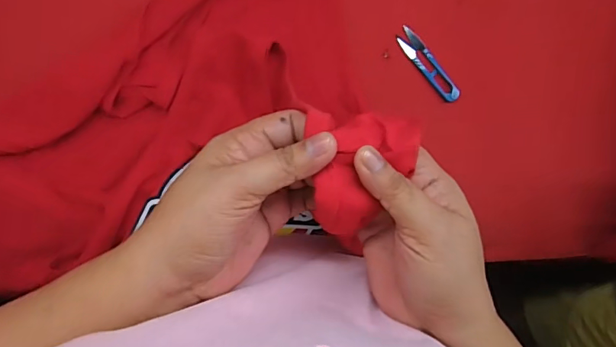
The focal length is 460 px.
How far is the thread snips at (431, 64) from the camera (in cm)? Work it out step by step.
Edge pixels: (402, 30), (457, 100)
True span ≈ 10.6 cm
Apparent span = √((457 − 402)² + (100 − 30)²) = 89 px
Depth = focal length × true span ÷ apparent span = 460 × 10.6 ÷ 89 = 54.8 cm
